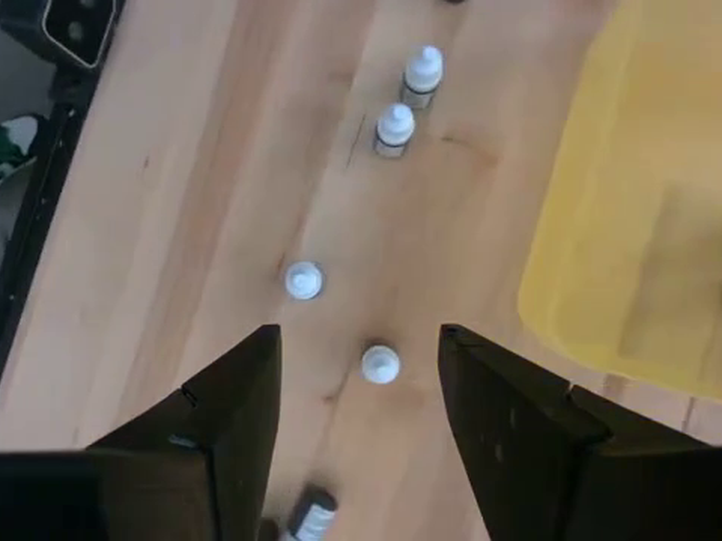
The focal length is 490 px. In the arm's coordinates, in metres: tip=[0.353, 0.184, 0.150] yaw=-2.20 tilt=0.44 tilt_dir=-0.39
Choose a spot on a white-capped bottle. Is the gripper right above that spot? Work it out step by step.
White-capped bottle: pixel (379, 362)
Where the gripper would land: (375, 322)
Error right in the picture ≈ 0.002 m
Error up in the picture ≈ -0.017 m
Picture right, in the arm's axes = (cos(yaw), sin(yaw)) = (cos(-2.20), sin(-2.20)) = (-0.589, -0.808)
Picture up, in the arm's axes = (-sin(yaw), cos(yaw)) = (0.808, -0.589)
Move = error right × picture right + error up × picture up = 0.002 × (-0.589, -0.808) + (-0.017) × (0.808, -0.589) = (-0.015, 0.008) m
New position = tip + move = (0.353, 0.184) + (-0.015, 0.008) = (0.338, 0.192) m
Length of the move = √((-0.015)² + 0.008²) = 0.017 m
Lined up (within 0.02 m)? 0.017 < 0.02, so yes
